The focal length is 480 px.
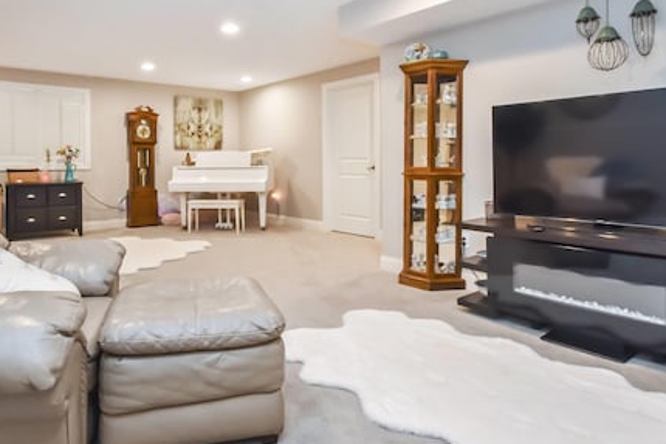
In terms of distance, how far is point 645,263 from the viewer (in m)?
2.47

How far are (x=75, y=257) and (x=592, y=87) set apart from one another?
308cm

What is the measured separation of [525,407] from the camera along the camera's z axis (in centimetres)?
201

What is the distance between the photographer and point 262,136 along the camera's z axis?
754 centimetres

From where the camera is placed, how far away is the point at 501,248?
9.94 feet

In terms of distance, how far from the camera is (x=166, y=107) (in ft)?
23.5

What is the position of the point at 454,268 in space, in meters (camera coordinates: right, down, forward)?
(0.93, 0.35, 3.82)

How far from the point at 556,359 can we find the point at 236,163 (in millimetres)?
5397

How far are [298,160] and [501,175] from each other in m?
4.18

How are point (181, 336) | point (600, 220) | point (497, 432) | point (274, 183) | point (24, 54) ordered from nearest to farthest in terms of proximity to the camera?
point (181, 336), point (497, 432), point (600, 220), point (24, 54), point (274, 183)

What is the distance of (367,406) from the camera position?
1978 millimetres

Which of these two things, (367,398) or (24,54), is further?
(24,54)

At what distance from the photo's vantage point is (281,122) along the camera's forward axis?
717 centimetres

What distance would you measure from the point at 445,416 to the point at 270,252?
340 cm

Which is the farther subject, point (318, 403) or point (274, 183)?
point (274, 183)

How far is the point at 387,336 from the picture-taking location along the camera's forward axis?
273 centimetres

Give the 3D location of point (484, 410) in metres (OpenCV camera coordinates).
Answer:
(0.58, 0.73, 1.97)

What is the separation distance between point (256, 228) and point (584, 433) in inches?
217

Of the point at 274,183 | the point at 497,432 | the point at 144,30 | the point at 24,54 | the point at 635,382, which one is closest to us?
the point at 497,432

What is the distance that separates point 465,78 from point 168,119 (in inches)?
199

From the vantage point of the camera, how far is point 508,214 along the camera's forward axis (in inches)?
125

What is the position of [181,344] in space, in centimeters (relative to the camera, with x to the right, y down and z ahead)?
(-47, 38, 150)

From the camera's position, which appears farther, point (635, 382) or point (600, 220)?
point (600, 220)
